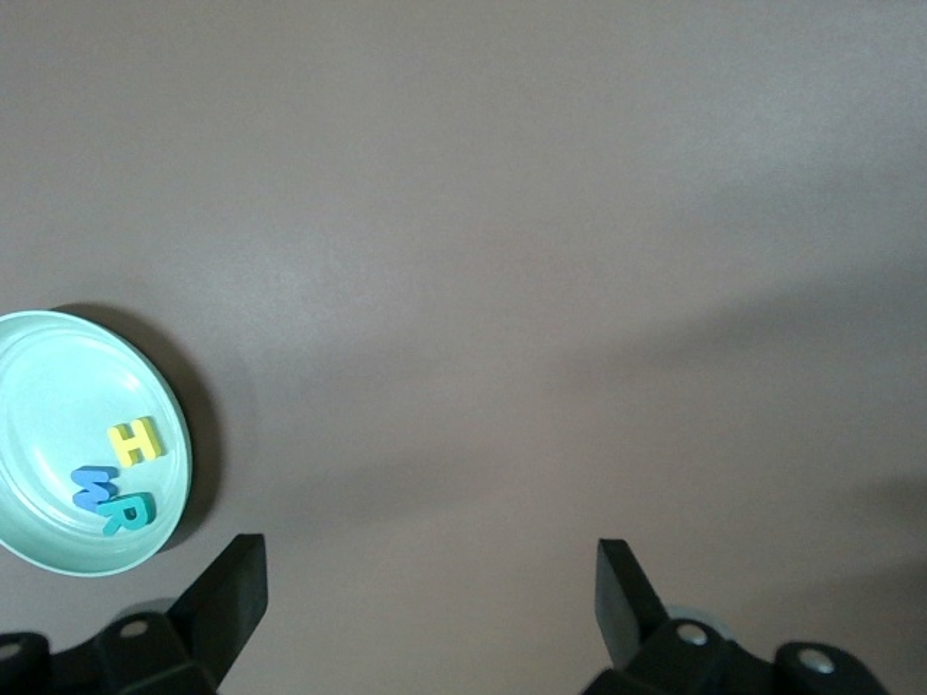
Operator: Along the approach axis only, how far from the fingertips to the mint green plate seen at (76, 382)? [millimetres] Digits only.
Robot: 249
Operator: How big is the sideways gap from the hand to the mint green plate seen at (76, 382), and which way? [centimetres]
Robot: left: 28.0
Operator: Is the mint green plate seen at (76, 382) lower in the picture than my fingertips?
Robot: no
